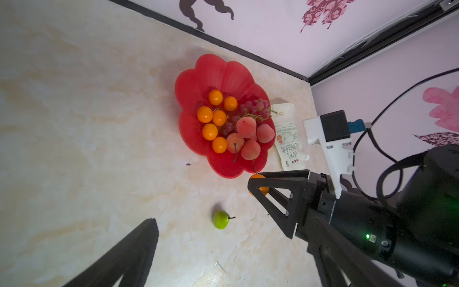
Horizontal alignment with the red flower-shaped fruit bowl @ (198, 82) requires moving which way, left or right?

left

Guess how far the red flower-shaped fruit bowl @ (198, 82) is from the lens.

about 33.3 centimeters

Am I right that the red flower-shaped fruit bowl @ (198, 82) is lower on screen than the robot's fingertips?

no

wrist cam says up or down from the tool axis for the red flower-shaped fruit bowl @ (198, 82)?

up

